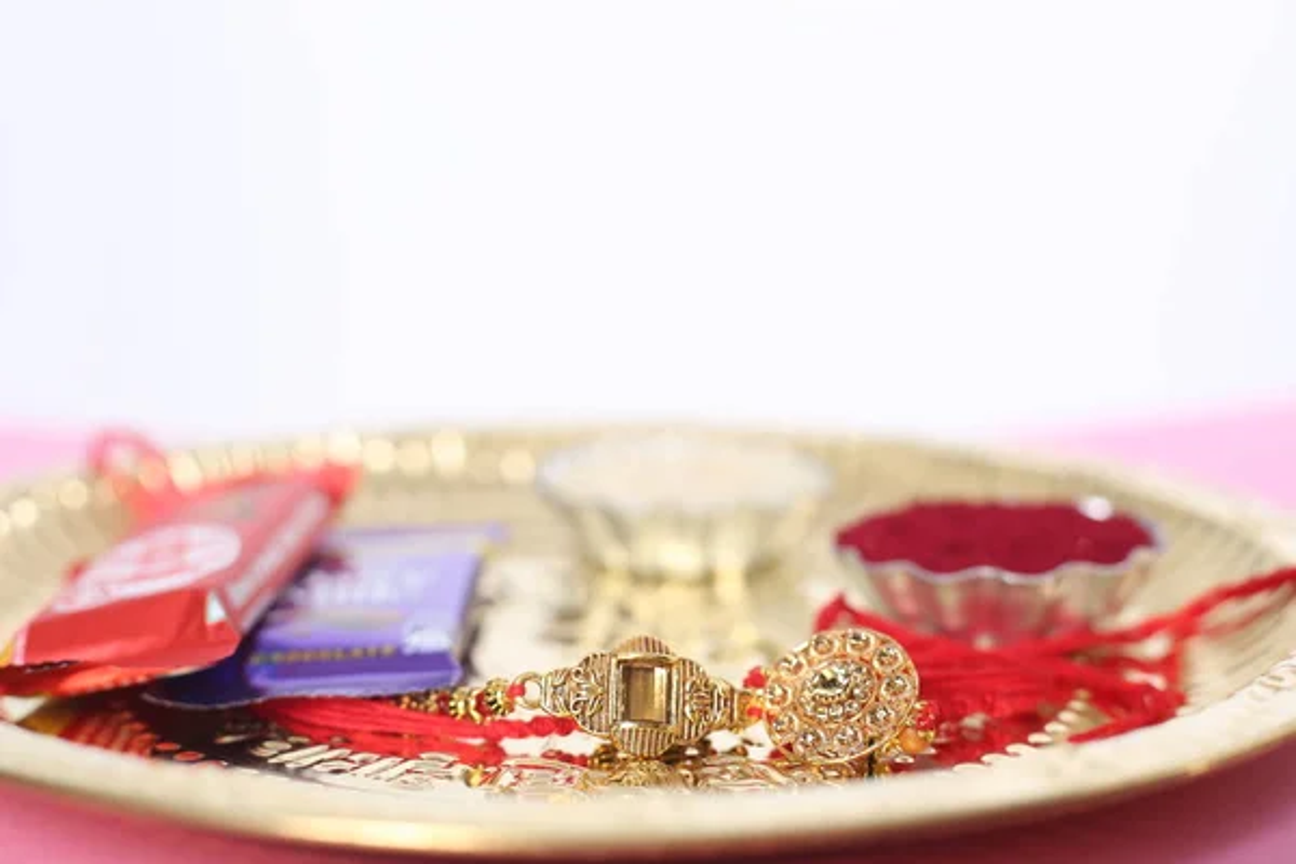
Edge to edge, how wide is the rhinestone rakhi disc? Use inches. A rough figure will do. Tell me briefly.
Roughly 1in.
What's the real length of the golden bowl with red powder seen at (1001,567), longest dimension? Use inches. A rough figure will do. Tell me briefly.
2in or so.
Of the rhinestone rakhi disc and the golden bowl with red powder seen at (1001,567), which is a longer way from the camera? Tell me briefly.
The golden bowl with red powder is farther.
